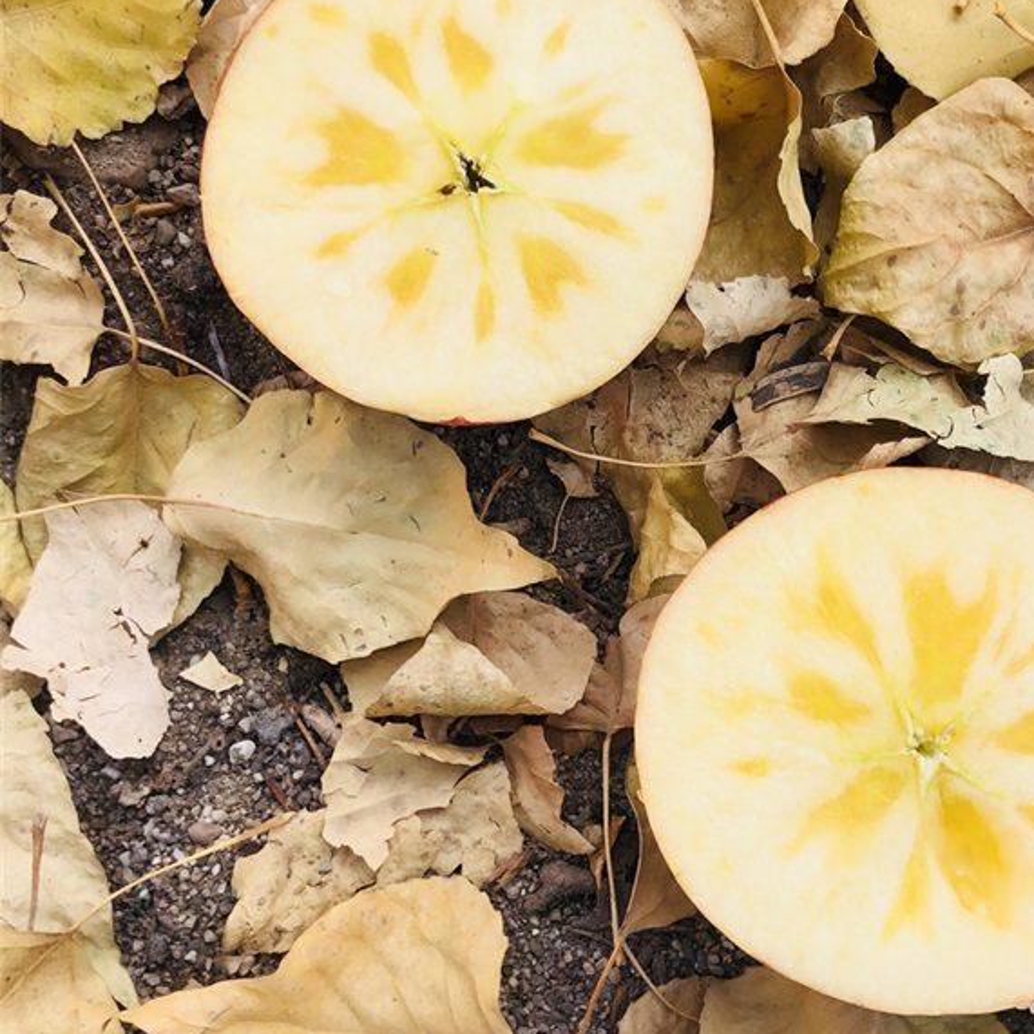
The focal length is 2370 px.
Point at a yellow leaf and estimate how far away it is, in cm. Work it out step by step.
Position in the image: (341, 522)
Opposite edges: (181, 460), (551, 576)
Size in the image = √((551 - 181)² + (576 - 460)²) = 388 px
Actual size ≈ 5.7 cm
Distance = focal length · actual size / size in the image = 2370 · 5.7 / 388 = 34.8 cm
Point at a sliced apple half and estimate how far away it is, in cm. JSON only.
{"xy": [919, 741], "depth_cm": 32.7}
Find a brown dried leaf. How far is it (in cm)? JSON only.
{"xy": [984, 229], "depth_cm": 35.5}
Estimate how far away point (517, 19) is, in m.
0.334
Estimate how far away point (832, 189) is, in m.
0.362
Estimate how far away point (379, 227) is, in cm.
33.2
